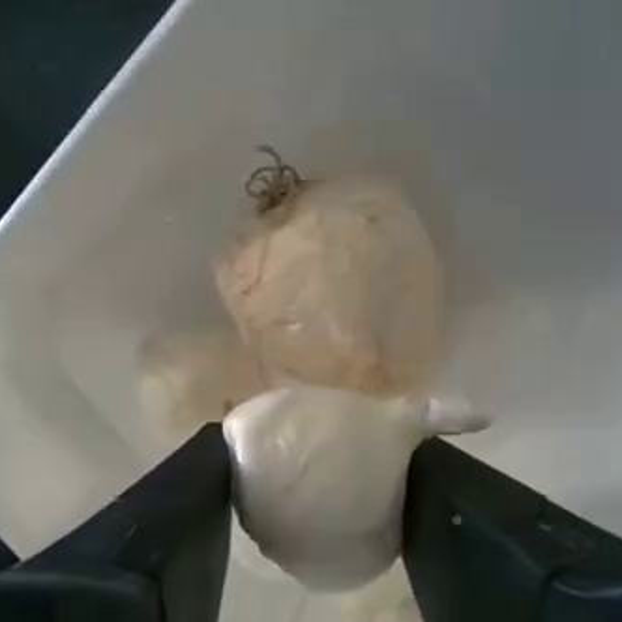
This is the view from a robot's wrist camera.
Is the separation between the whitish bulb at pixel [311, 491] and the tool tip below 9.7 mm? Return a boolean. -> False
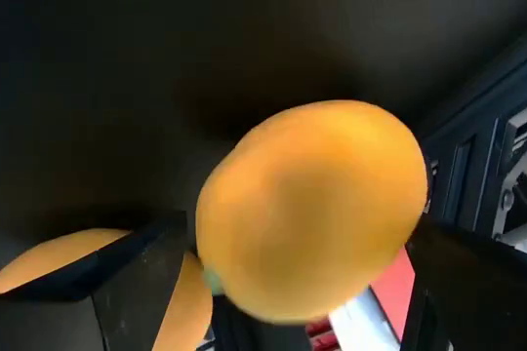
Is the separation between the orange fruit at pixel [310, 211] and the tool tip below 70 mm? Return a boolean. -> True
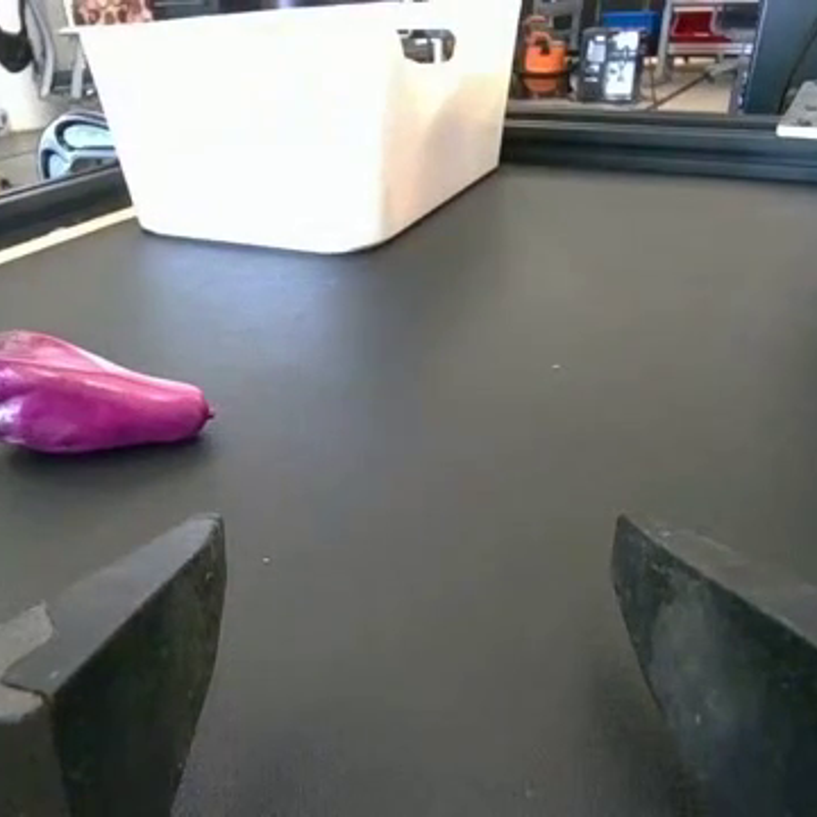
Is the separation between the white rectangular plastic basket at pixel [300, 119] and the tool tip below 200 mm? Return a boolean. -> False
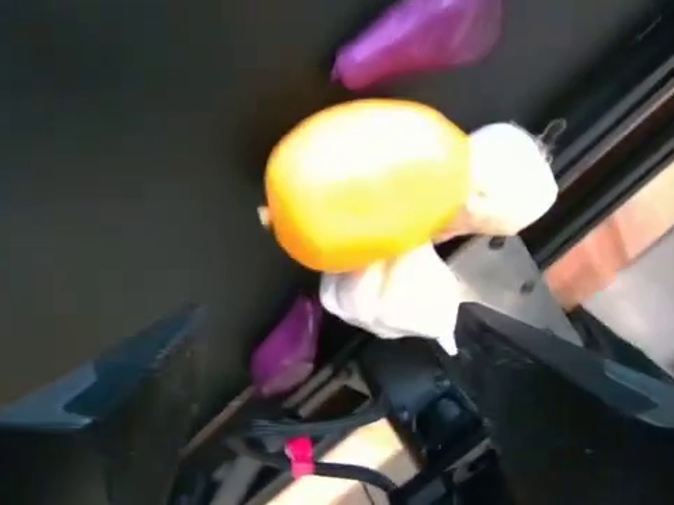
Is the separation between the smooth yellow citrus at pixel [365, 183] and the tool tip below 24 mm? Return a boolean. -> False
